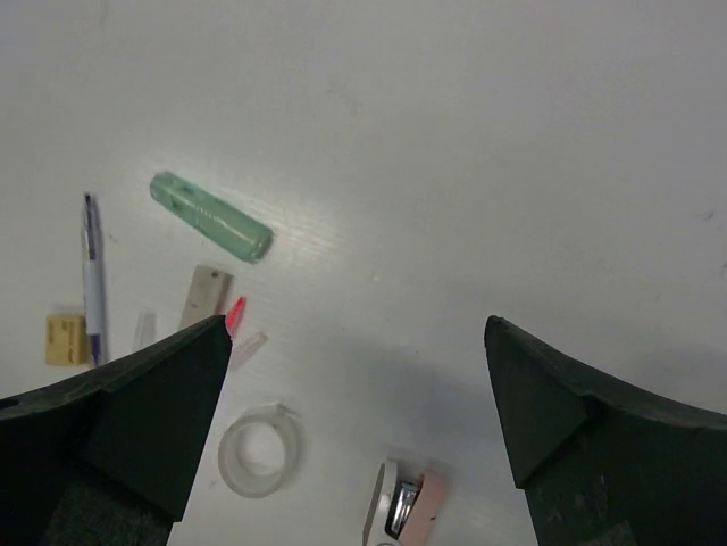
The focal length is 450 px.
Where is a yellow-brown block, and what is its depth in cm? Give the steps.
Pixel: (66, 340)
Edges: (66, 314), (66, 365)
Apparent size = 365 - 314 = 51 px
True size ≈ 3.3 cm
Distance from the camera = focal length × true size / apparent size = 450 × 3.3 / 51 = 29.1 cm
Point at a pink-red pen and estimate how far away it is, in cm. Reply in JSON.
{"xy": [236, 316], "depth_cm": 29.7}
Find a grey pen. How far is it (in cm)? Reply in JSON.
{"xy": [92, 289], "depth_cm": 29.3}
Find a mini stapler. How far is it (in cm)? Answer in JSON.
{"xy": [403, 509], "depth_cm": 27.9}
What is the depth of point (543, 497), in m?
0.097
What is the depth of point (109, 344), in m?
0.296
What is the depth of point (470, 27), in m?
0.304
